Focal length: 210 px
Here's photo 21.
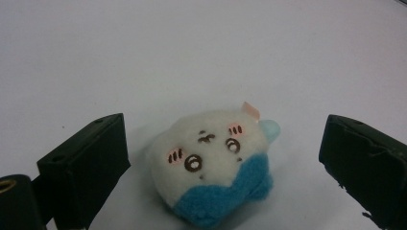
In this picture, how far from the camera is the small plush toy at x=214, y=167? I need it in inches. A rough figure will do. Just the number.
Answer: 4
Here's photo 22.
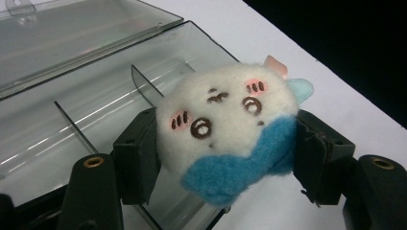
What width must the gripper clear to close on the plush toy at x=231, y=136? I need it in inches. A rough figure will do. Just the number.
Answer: 2
